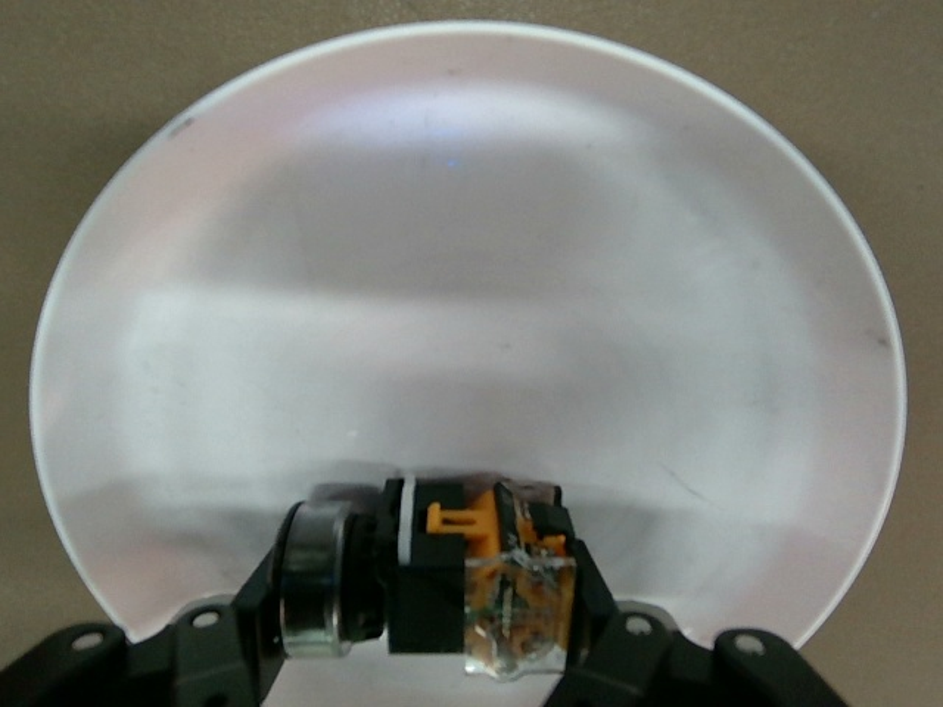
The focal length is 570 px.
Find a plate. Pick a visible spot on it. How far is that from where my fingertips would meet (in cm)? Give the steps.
Where the fingertips would meet: at (437, 563), depth ≈ 16.4 cm
Plate: at (447, 249), depth ≈ 11.9 cm
Forward = object depth − fingertip depth = 11.9 − 16.4 = -4.5 cm
Right of the fingertips ≈ 0.5 cm
Down from the fingertips ≈ -8.2 cm
Total distance = √(forward² + right² + down²) = √((-4.5)² + 0.5² + (-8.2)²) = 9.4 cm
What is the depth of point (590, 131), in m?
0.107
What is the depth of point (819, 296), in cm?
11.3
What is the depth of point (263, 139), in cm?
10.7
